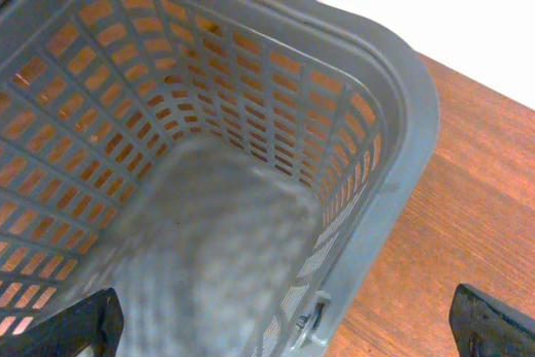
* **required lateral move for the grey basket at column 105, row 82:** left
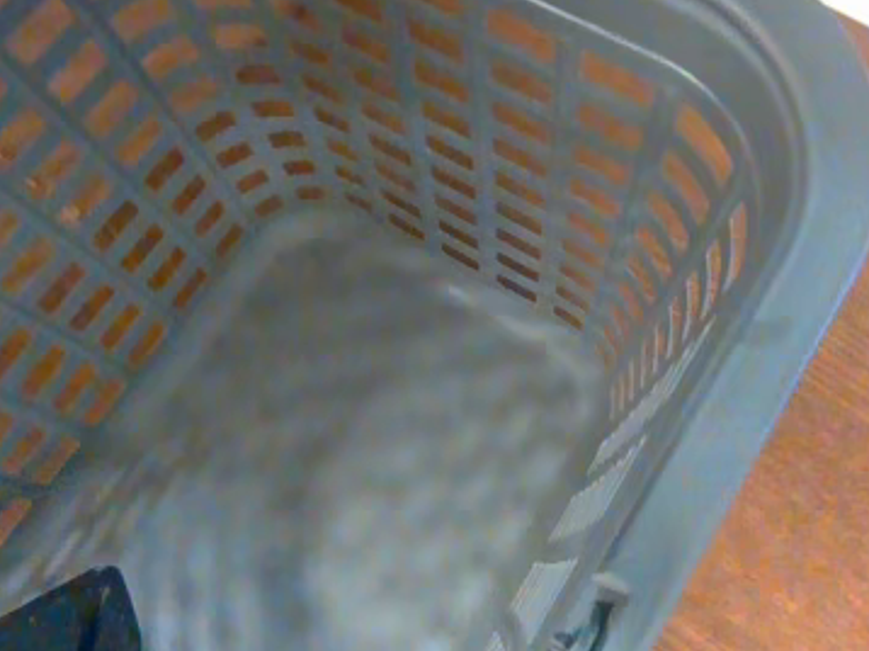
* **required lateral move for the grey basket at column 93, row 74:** left
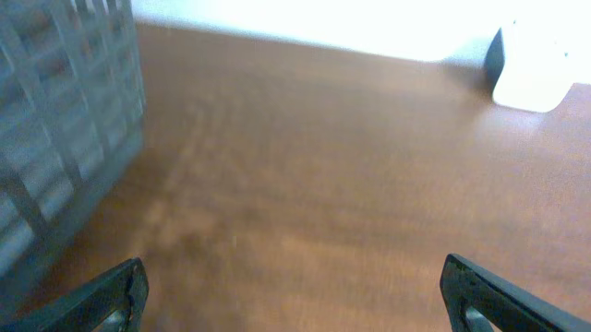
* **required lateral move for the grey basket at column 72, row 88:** left
